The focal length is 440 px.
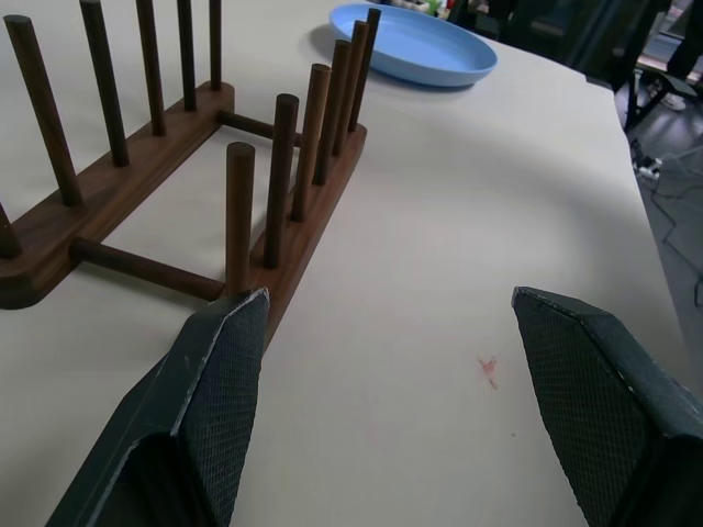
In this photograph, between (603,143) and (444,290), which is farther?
(603,143)

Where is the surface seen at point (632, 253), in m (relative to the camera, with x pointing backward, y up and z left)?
(-0.304, 0.009, -0.199)

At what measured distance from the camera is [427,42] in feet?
1.783

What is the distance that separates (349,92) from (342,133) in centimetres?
2.6

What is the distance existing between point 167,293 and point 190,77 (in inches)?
5.96

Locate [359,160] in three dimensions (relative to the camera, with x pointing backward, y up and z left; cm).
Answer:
(-31.1, 7.6, -0.5)

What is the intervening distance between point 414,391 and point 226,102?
0.238 m

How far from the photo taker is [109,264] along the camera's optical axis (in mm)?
188

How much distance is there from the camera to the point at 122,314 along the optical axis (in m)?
0.177

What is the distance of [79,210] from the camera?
200 millimetres

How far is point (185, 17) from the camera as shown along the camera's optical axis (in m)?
0.239

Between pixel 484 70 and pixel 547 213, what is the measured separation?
214 mm

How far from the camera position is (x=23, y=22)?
14.7 cm

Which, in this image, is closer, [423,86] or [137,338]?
[137,338]

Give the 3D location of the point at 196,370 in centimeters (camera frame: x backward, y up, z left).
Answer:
(-6.6, -1.6, 2.4)

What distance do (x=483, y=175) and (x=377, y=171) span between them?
92 mm

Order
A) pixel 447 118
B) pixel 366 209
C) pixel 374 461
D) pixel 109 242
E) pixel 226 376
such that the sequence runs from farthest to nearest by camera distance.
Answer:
1. pixel 447 118
2. pixel 366 209
3. pixel 109 242
4. pixel 374 461
5. pixel 226 376

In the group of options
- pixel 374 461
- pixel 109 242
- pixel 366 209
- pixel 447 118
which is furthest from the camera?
pixel 447 118

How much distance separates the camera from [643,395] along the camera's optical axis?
2.42 inches

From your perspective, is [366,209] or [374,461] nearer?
[374,461]

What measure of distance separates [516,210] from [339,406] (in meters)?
0.211

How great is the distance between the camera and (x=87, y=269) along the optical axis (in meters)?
0.190

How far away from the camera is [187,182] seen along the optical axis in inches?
9.92
